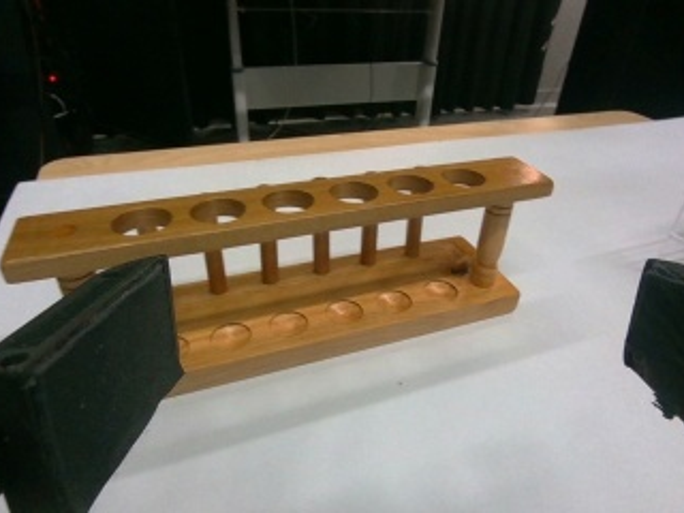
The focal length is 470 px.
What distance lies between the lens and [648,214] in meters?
0.39

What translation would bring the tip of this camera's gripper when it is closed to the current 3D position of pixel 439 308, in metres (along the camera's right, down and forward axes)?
(0.041, 0.021, 0.144)

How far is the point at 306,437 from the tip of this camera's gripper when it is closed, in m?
0.12

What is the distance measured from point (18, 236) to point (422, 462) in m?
0.18

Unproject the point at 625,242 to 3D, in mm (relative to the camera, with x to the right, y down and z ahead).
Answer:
(218, -11, 348)

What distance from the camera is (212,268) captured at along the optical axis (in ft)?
0.83

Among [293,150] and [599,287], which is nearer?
[599,287]

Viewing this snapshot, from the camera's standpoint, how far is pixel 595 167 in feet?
1.52

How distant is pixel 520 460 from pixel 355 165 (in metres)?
0.31

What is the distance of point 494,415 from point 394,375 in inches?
2.03

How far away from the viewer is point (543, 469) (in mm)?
194

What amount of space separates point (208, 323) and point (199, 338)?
1.1cm

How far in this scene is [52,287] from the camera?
0.929 feet

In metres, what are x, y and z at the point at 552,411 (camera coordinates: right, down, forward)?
(0.101, 0.075, 0.219)

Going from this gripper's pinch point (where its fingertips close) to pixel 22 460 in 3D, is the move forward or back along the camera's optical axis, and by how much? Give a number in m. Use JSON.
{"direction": "back", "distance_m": 0.053}

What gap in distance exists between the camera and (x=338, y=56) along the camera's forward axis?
2002 mm

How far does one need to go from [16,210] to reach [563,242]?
1.351 ft

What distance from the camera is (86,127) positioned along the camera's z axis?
1.83 metres

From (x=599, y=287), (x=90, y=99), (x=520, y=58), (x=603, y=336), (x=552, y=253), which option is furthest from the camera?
(x=520, y=58)

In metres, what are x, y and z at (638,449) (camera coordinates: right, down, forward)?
(0.134, 0.087, 0.203)

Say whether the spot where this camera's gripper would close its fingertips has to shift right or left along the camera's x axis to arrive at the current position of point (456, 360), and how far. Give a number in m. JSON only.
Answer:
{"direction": "right", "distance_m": 0.048}

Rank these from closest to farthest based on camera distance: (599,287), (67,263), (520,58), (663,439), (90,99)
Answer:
(67,263) → (663,439) → (599,287) → (90,99) → (520,58)

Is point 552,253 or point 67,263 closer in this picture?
point 67,263

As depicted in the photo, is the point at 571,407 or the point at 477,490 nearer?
the point at 477,490

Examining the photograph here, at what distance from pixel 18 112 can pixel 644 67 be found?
5.588 feet

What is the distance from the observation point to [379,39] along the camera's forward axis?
6.655 ft

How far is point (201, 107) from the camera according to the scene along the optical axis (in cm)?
215.3
